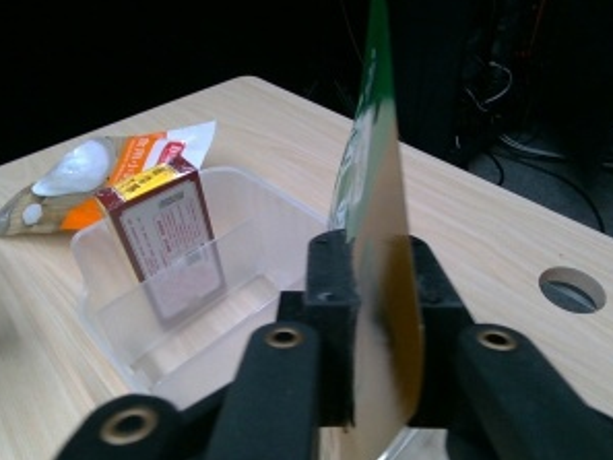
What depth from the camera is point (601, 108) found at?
4.540 ft

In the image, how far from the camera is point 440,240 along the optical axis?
405 millimetres

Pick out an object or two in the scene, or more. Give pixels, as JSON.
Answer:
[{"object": "clear plastic tub", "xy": [234, 296]}, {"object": "green snack packet", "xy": [374, 180]}]

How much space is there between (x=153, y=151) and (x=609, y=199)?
5.380 ft

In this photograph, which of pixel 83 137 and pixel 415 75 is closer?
pixel 83 137

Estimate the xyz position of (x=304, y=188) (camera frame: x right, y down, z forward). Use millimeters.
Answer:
(-2, -44, 477)

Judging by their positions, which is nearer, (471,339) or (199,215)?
(471,339)

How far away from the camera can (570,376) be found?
29.6cm

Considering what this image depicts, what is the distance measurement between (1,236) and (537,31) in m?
1.803

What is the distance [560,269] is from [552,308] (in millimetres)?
50

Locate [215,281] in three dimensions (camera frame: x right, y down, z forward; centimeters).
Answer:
(-6.9, 4.0, 34.6)

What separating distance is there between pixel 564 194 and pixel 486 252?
55.85 inches

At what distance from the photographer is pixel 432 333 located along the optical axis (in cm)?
7.5

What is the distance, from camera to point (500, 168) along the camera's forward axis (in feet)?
5.626

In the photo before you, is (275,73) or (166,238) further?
(275,73)

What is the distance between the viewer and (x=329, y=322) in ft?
0.246

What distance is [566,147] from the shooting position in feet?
5.322

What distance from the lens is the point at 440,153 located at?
61.00 inches
